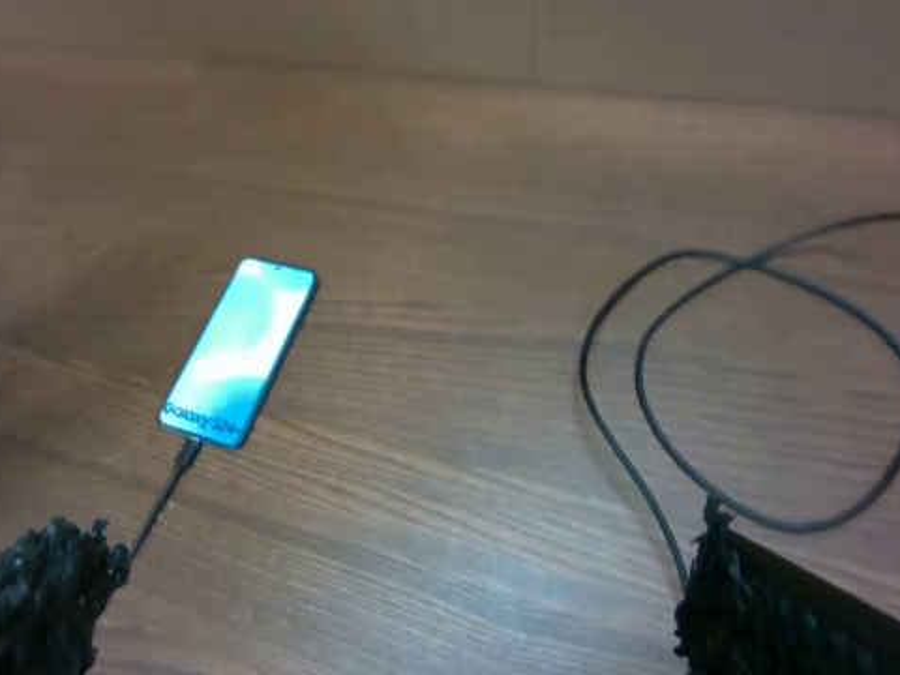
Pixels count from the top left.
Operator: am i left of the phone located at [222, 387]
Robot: No.
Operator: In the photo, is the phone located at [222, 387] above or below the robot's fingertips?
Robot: In the photo, the phone located at [222, 387] is above the robot's fingertips.
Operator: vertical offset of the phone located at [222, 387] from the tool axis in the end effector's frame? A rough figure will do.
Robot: Shift 16 centimetres down.
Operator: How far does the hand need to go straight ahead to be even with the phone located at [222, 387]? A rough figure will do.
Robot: The phone located at [222, 387]: 34 centimetres.
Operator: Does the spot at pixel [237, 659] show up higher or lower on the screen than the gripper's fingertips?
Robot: In the image, the spot at pixel [237, 659] appears lower than the gripper's fingertips.
